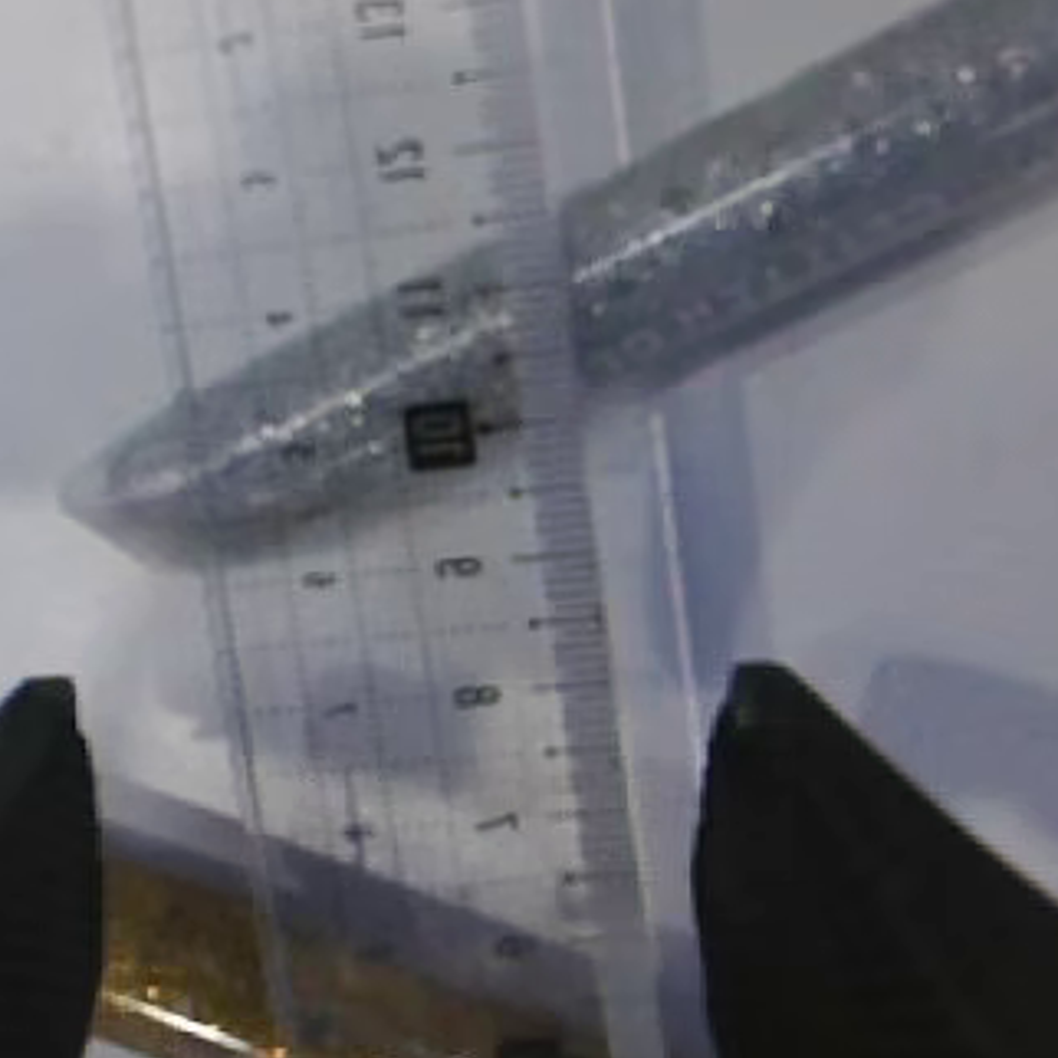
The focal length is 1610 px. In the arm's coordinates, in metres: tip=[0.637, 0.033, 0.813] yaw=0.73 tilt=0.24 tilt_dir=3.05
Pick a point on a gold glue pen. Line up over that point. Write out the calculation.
Gold glue pen: pixel (284, 1007)
Spot straight below the gripper: (411, 651)
Gap right in the image ~ -0.008 m
Gap up in the image ~ -0.026 m
Image right, in the arm's axes = (cos(yaw), sin(yaw)) = (cos(0.73), sin(0.73)) = (0.745, 0.667)
Image up, in the arm's axes = (-sin(yaw), cos(yaw)) = (-0.667, 0.745)
Move = gap right * image right + gap up * image up = -0.008 * (0.745, 0.667) + (-0.026) * (-0.667, 0.745) = (0.011, -0.025) m
Goal = tip + move = (0.637, 0.033) + (0.011, -0.025) = (0.648, 0.008) m
Length of the move = sqrt(0.011**2 + (-0.025)**2) = 0.027 m
Lined up before the move (within 0.02 m)? 0.027 >= 0.02, so no
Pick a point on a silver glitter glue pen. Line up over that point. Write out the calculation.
Silver glitter glue pen: pixel (892, 129)
Spot straight below the gripper: (411, 651)
Gap right in the image ~ 0.034 m
Gap up in the image ~ 0.044 m
Image right, in the arm's axes = (cos(yaw), sin(yaw)) = (cos(0.73), sin(0.73)) = (0.745, 0.667)
Image up, in the arm's axes = (-sin(yaw), cos(yaw)) = (-0.667, 0.745)
Move = gap right * image right + gap up * image up = 0.034 * (0.745, 0.667) + 0.044 * (-0.667, 0.745) = (-0.004, 0.055) m
Goal = tip + move = (0.637, 0.033) + (-0.004, 0.055) = (0.633, 0.088) m
Length of the move = sqrt((-0.004)**2 + 0.055**2) = 0.055 m
Lined up before the move (within 0.02 m)? 0.055 >= 0.02, so no
